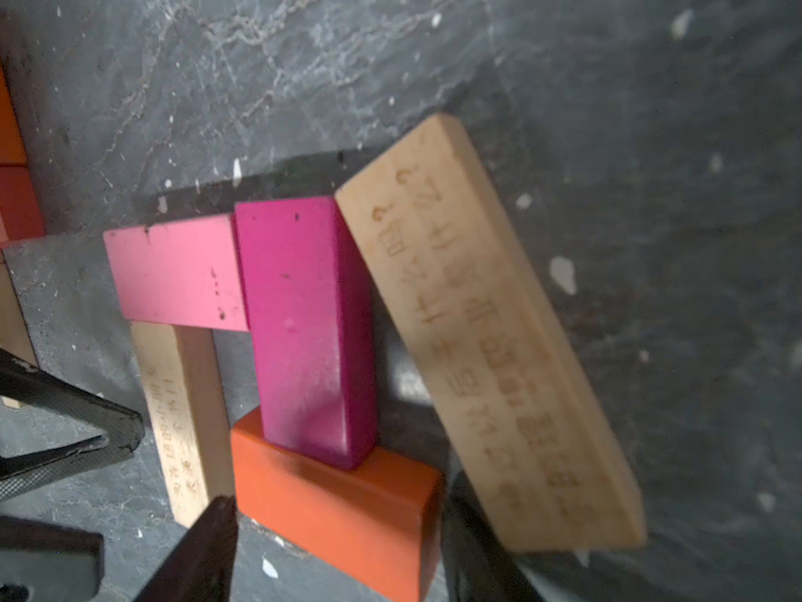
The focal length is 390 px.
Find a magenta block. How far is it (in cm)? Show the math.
Location: (308, 283)
Endpoints: (296, 199), (328, 463)
Size in the image = sqrt((328 - 296)**2 + (463 - 199)**2) = 266 px
Physical size ~ 6.0 cm
Distance from the camera = focal length * physical size / size in the image = 390 * 6.0 / 266 = 8.8 cm
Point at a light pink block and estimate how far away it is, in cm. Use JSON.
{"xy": [175, 269], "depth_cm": 11.2}
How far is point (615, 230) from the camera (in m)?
0.07
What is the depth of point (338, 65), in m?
0.09
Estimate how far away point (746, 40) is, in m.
0.06
